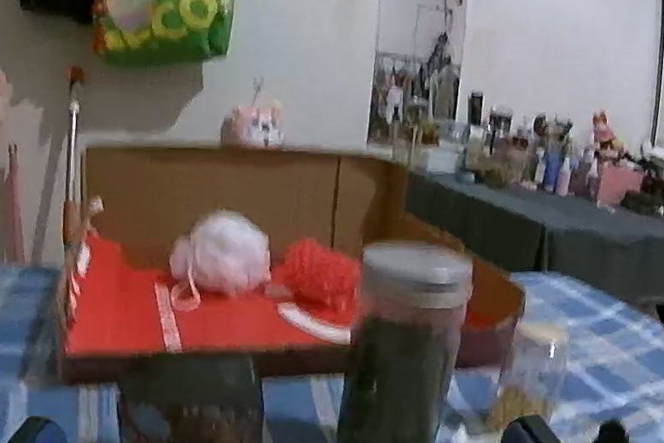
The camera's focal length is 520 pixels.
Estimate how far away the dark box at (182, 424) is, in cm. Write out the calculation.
Actual size ≈ 6.8 cm
Edges: (118, 424), (263, 426)
Apparent size = √((263 − 118)² + (426 − 424)²) = 145 px
Depth = focal length × actual size ÷ apparent size = 520 × 6.8 ÷ 145 = 24.4 cm
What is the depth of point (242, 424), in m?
0.236
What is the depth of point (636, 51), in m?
1.613
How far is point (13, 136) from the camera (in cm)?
123.4
